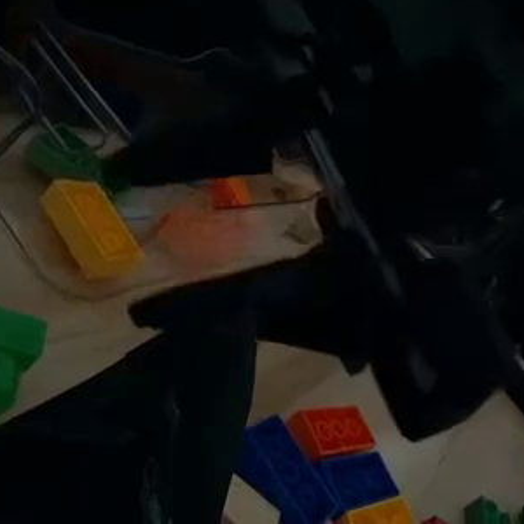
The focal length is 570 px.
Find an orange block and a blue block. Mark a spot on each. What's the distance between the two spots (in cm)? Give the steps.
Orange block: pixel (330, 430), depth ~ 37.7 cm
Blue block: pixel (362, 486), depth ~ 36.0 cm
Gap in the image plane ~ 3.6 cm
Depth gap = 37.7 - 36.0 = 1.7 cm
Straight-line distance = sqrt(gap in the image plane**2 + depth gap**2) = sqrt(3.6**2 + 1.7**2) = 4.0 cm
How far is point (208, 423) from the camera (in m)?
0.08
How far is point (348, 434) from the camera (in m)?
0.39
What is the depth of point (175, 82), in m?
0.51
